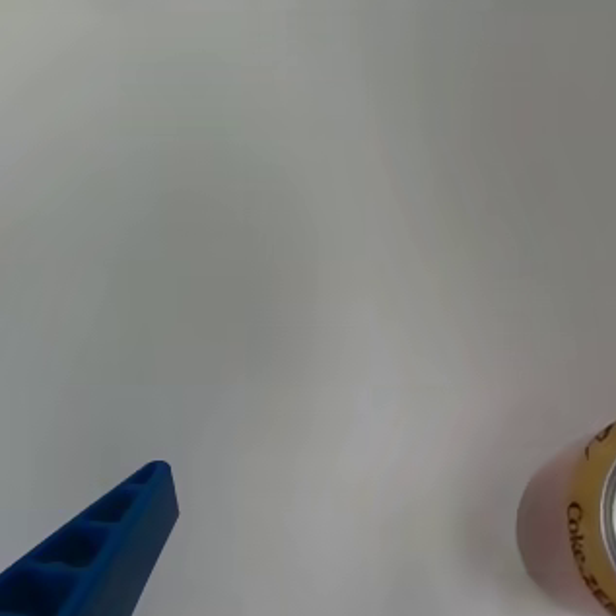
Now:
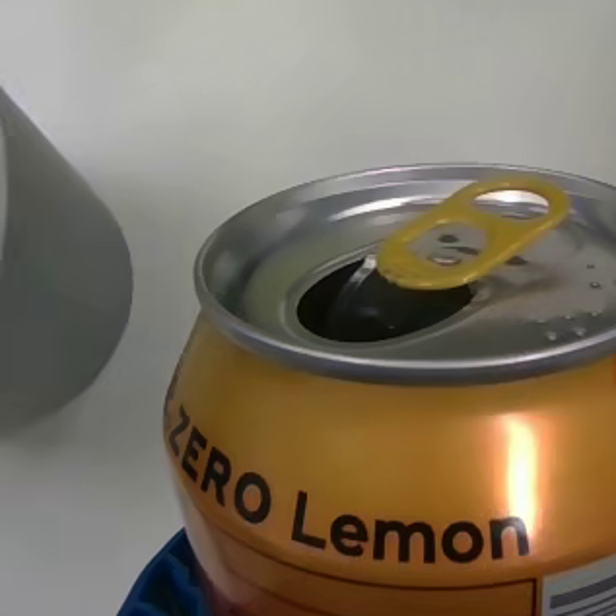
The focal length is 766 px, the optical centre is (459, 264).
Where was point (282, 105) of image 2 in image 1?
[27, 68]
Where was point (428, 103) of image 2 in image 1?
[198, 18]
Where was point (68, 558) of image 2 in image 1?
out of view
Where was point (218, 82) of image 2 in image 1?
out of view
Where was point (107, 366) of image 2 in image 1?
out of view
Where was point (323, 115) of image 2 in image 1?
[78, 64]
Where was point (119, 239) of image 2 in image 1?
out of view
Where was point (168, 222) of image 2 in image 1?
out of view
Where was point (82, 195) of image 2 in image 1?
out of view
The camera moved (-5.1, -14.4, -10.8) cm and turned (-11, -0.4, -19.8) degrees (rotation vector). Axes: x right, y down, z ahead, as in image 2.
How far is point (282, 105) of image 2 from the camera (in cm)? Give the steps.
Match in image 1: (27, 68)
Lens distortion: small
With the camera's turn undone = (27, 68) rotated by (11, 0.4, 19.8) degrees = (121, -246)
Disparity in y = -246 - 105 = -351 px
Pixels from centre = -246 - 264 = -510 px
Depth = (focal length * move down - pixels from centre * move ahead) / disparity = (766 * (-14.4) - (-510) * (-10.8)) / (-351) = (-11030.4 - 5508) / (-351) = -16538.4 / (-351) = 47.1 cm
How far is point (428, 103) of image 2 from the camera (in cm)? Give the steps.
Match in image 1: (198, 18)
Lens distortion: small
With the camera's turn undone = (198, 18) rotated by (11, 0.4, 19.8) degrees = (314, -237)
Disparity in y = -237 - 103 = -340 px
Pixels from centre = -237 - 264 = -501 px
Depth = (focal length * move down - pixels from centre * move ahead) / disparity = (766 * (-14.4) - (-501) * (-10.8)) / (-340) = (-11030.4 - 5410.8) / (-340) = -16441.2 / (-340) = 48.4 cm
